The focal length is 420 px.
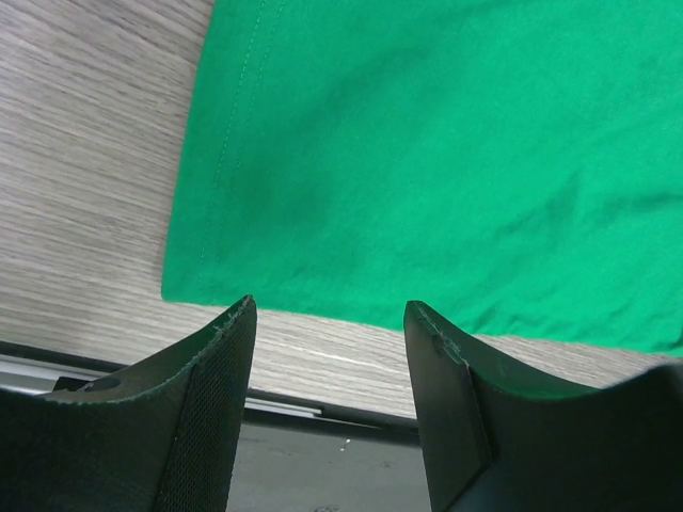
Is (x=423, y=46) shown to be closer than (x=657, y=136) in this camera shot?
Yes

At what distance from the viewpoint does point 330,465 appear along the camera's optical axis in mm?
251

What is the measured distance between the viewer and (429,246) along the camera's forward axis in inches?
8.27

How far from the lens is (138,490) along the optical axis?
0.211 feet

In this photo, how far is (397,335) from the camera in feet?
0.747

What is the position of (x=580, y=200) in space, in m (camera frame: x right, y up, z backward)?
(0.130, 0.032, -0.227)

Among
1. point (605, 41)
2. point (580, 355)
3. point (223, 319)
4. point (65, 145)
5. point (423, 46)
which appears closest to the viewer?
point (223, 319)

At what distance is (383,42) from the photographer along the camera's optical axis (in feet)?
0.540

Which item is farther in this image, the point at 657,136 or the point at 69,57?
the point at 657,136

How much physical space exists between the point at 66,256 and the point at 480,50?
0.189 metres

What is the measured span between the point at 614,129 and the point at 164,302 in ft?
0.776

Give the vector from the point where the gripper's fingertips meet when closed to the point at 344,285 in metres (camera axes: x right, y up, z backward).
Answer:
(0.004, 0.005, -0.055)

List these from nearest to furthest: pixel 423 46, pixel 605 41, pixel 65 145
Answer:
pixel 65 145, pixel 423 46, pixel 605 41

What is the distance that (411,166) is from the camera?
19.0 centimetres

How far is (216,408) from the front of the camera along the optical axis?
0.099 meters

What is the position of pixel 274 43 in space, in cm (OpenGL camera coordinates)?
(-2.5, 7.9, -15.3)

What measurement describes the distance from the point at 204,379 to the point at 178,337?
0.357 ft

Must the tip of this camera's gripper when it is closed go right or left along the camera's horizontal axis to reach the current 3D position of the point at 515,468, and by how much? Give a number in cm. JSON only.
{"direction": "right", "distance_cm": 3.0}

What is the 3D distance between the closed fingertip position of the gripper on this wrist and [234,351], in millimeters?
43

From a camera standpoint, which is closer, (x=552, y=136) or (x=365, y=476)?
(x=552, y=136)

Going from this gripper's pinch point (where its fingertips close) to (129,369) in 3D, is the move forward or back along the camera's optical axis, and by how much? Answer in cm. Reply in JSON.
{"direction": "back", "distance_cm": 6.3}

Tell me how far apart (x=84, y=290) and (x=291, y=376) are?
104mm

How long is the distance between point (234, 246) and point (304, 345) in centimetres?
6.4

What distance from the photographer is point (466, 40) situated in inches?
6.85

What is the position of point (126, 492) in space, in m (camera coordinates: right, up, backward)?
(-0.032, -0.035, -0.062)

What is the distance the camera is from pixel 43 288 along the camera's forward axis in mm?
163

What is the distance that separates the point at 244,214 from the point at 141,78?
0.202 feet
